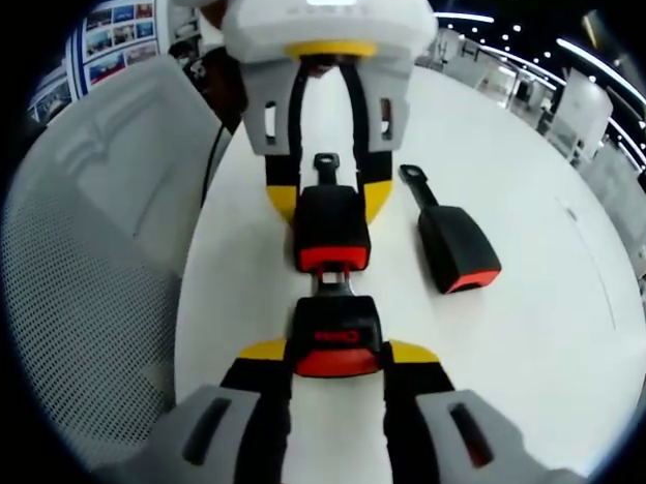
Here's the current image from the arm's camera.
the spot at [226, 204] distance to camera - 20.1 cm
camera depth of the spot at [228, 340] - 12.6 cm
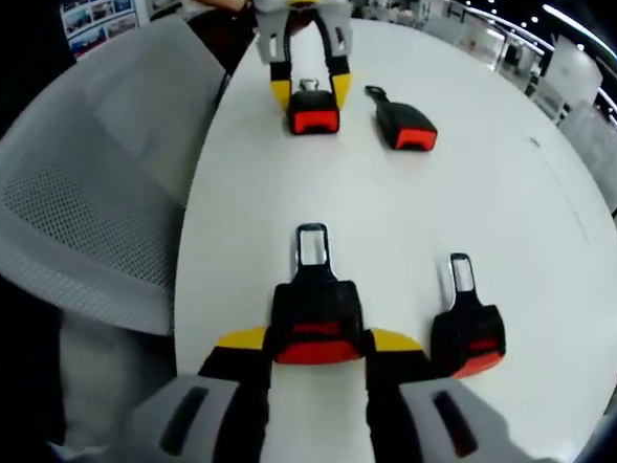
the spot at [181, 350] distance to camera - 11.7 cm
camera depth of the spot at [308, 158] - 19.7 cm
